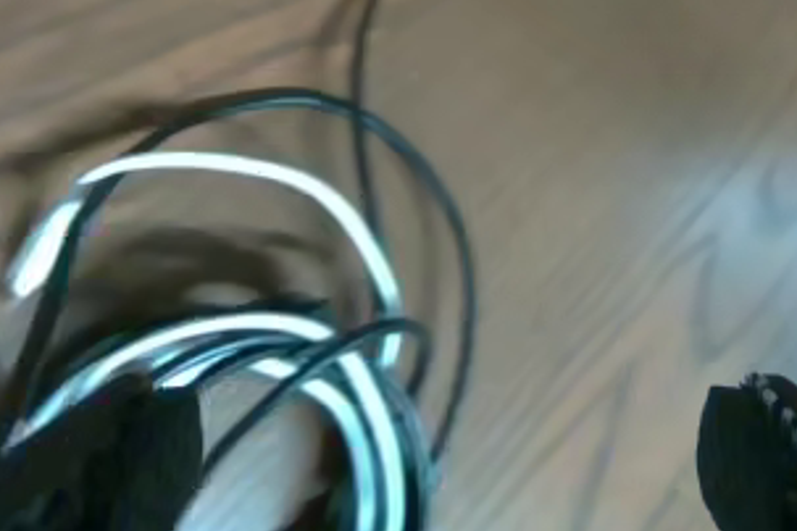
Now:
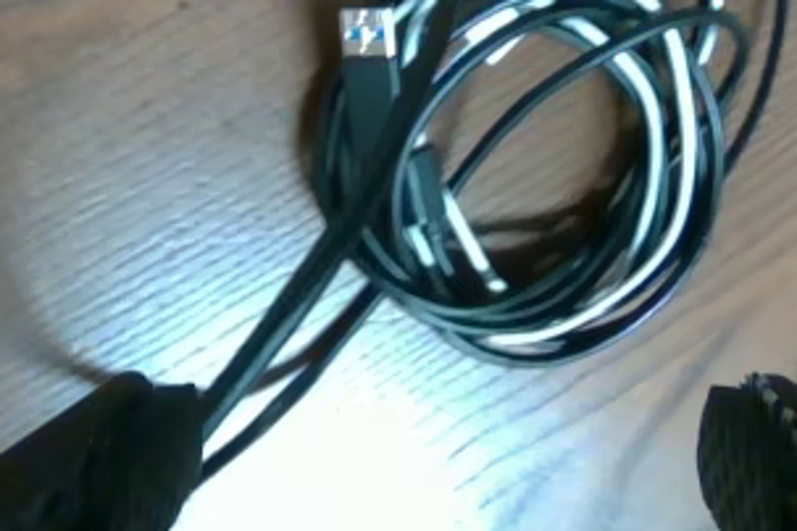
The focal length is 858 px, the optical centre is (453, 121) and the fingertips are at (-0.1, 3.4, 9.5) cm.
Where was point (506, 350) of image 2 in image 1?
out of view
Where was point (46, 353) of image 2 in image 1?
out of view
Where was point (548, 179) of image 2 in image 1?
[257, 507]
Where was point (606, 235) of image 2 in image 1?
out of view
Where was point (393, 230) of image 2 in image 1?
out of view
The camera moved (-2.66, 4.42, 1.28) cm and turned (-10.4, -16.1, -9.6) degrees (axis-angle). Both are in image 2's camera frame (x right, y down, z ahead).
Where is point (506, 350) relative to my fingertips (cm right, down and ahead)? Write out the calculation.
Same point in image 1: out of view, so can't triangulate
Depth ≈ 25.4 cm
Right of the camera = (x - centre x) × depth / focal length = (506 - 453) × 25.4 / 858 = 1.6 cm
Down from the camera = (y - centre y) × depth / focal length = (350 - 121) × 25.4 / 858 = 6.8 cm
Offset = (right, down, depth) - fingertips = (1.6, 6.8, 25.4) - (-0.1, 3.4, 9.5) = (1.7, 3.4, 15.9) cm
Would the fingertips close on that exact spot? no
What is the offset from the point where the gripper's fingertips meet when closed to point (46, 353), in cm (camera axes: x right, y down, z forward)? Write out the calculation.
Same point in image 1: out of view, so can't triangulate
Depth ≈ 21.2 cm
Right of the camera ≈ -10.2 cm
Down from the camera ≈ 5.8 cm
Offset = (right, down, depth) - fingertips = (-10.2, 5.8, 21.2) - (-0.1, 3.4, 9.5) = (-10.1, 2.4, 11.7) cm
Would the fingertips close on that exact spot? no
